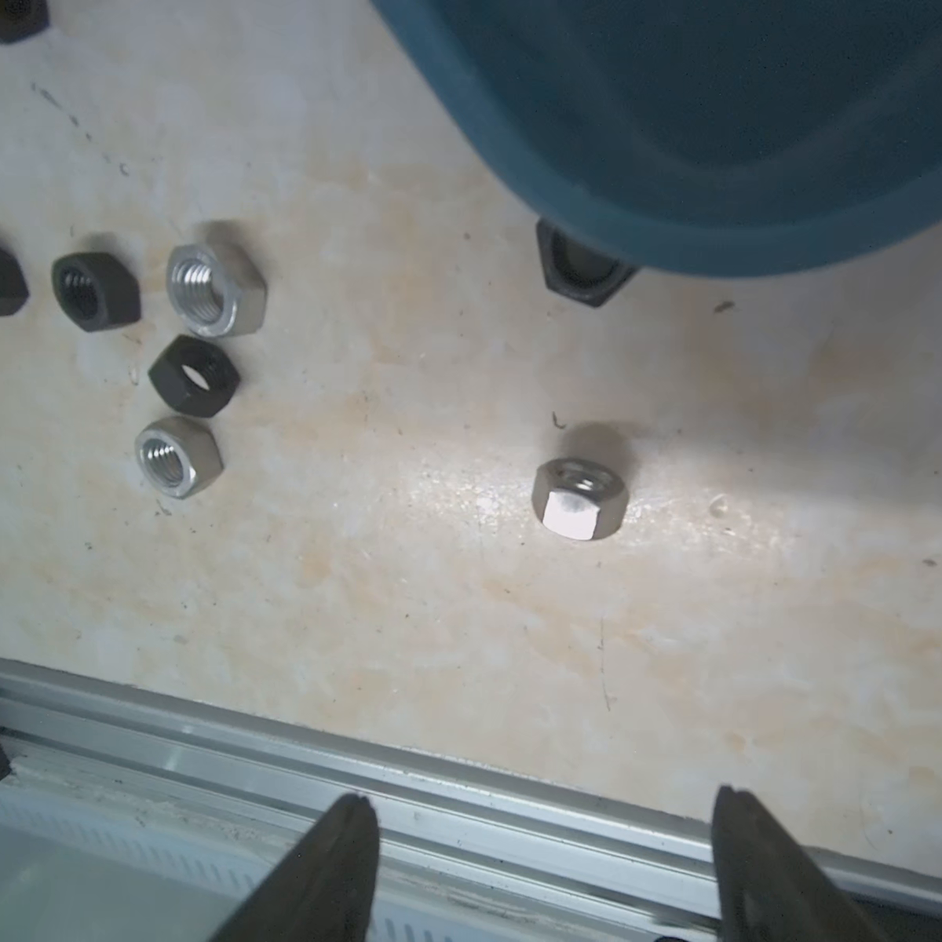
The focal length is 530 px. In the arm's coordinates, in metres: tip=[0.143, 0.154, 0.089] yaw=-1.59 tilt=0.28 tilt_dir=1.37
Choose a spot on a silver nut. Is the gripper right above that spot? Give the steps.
Silver nut: pixel (581, 495)
Going straight down, the gripper lands at: (618, 569)
Gap right in the image ≈ -0.010 m
Gap up in the image ≈ 0.028 m
Image right, in the arm's axes = (cos(yaw), sin(yaw)) = (cos(-1.59), sin(-1.59)) = (-0.019, -1.000)
Image up, in the arm's axes = (-sin(yaw), cos(yaw)) = (1.000, -0.019)
Move = gap right × image right + gap up × image up = -0.010 × (-0.019, -1.000) + 0.028 × (1.000, -0.019) = (0.028, 0.009) m
New position = tip + move = (0.143, 0.154) + (0.028, 0.009) = (0.171, 0.163) m
Distance to move = √(0.028² + 0.009²) = 0.029 m
Lined up (within 0.02 m)? 0.029 ≥ 0.02, so no
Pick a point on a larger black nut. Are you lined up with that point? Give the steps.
Larger black nut: pixel (94, 282)
Going straight down, the gripper lands at: (618, 569)
Gap right in the image ≈ -0.166 m
Gap up in the image ≈ 0.077 m
Image right, in the arm's axes = (cos(yaw), sin(yaw)) = (cos(-1.59), sin(-1.59)) = (-0.019, -1.000)
Image up, in the arm's axes = (-sin(yaw), cos(yaw)) = (1.000, -0.019)
Move = gap right × image right + gap up × image up = -0.166 × (-0.019, -1.000) + 0.077 × (1.000, -0.019) = (0.080, 0.165) m
New position = tip + move = (0.143, 0.154) + (0.080, 0.165) = (0.223, 0.319) m
Distance to move = √(0.080² + 0.165²) = 0.183 m
Lined up (within 0.02 m)? 0.183 ≥ 0.02, so no
